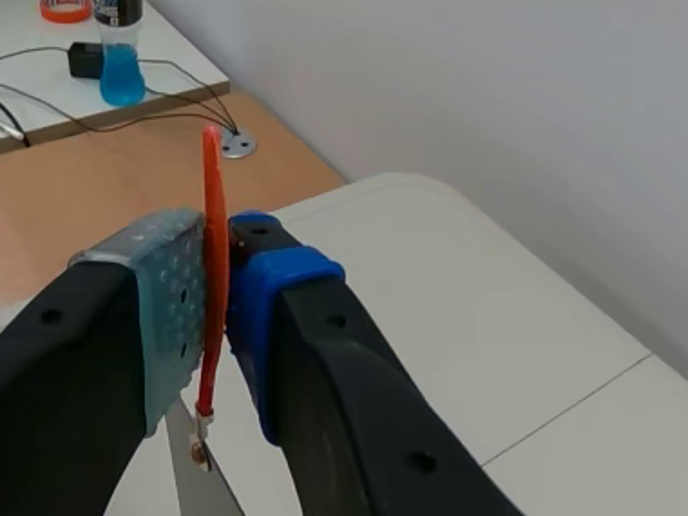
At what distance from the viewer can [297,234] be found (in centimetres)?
60.6

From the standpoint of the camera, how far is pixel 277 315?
0.334 ft

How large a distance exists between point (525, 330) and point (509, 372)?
46mm

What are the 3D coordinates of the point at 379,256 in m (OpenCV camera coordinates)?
(0.029, -0.002, 0.606)

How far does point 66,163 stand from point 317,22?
39.5 centimetres

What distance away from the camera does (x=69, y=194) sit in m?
0.904

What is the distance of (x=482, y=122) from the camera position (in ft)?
2.575

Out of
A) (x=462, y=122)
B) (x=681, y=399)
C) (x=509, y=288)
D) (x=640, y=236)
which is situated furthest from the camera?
(x=462, y=122)

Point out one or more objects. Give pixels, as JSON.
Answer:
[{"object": "thin orange handle", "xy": [216, 201]}]

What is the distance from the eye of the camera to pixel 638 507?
482 mm

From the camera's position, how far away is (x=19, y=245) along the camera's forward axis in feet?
2.717

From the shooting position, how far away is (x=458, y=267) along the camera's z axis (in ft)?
2.008

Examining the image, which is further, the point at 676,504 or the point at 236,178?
the point at 236,178

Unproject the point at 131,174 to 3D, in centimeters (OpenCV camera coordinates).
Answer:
(-29.2, -11.5, 94.9)

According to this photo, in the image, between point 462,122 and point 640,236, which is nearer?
point 640,236

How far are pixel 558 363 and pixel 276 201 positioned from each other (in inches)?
19.62

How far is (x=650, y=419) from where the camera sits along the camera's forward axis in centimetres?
53.4

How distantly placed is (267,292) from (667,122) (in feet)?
1.997
